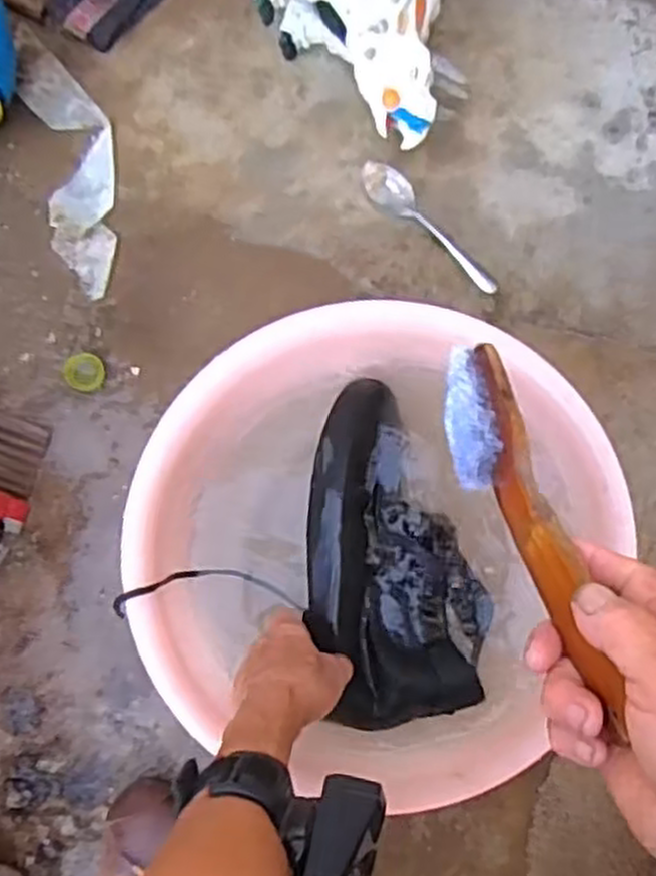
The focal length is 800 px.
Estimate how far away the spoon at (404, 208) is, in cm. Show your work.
Edge pixels: (363, 165), (495, 296)
Real size across the view ≈ 16.7 cm
Apparent size = √((495 − 363)² + (296 − 165)²) = 186 px
Distance = focal length × real size / apparent size = 800 × 16.7 / 186 = 71.8 cm
